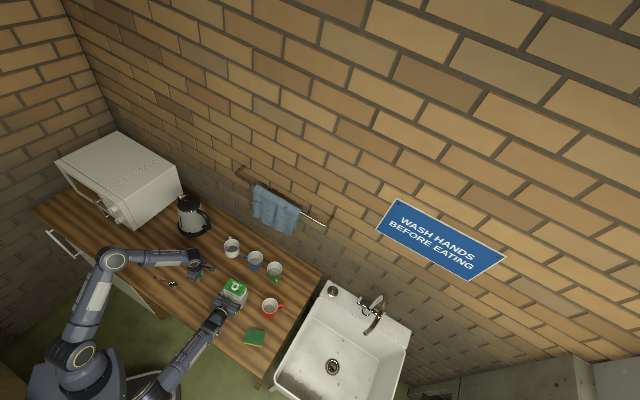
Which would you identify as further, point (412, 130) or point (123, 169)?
point (123, 169)

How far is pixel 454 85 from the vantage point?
0.687 meters

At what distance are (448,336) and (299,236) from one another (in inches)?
37.32

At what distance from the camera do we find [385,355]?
164.8cm

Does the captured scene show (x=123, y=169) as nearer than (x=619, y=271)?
No

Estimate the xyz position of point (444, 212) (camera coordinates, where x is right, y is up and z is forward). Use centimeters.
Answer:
(43.5, -4.4, 95.3)

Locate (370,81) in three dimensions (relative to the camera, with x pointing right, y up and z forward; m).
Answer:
(0.145, 0.340, 0.784)

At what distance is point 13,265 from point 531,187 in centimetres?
255.7

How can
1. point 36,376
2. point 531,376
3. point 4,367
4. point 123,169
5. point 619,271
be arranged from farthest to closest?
point 4,367 → point 123,169 → point 531,376 → point 36,376 → point 619,271

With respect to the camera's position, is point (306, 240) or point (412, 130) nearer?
point (412, 130)

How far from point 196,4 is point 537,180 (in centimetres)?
116.6

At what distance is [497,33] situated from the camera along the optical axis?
1.926 ft

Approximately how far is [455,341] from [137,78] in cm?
206.7

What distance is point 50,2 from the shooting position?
118.8cm

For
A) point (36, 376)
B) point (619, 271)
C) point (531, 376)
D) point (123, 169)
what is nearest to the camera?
point (619, 271)

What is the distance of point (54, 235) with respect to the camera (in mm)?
1726

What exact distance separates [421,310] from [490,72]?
3.794ft

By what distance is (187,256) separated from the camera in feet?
4.094

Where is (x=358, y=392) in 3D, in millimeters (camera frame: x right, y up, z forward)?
(225, -1123, 1592)

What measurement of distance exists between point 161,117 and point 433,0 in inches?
53.19

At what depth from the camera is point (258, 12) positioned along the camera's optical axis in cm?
81.2

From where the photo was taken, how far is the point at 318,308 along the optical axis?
1694mm

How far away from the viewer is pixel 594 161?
0.649 m
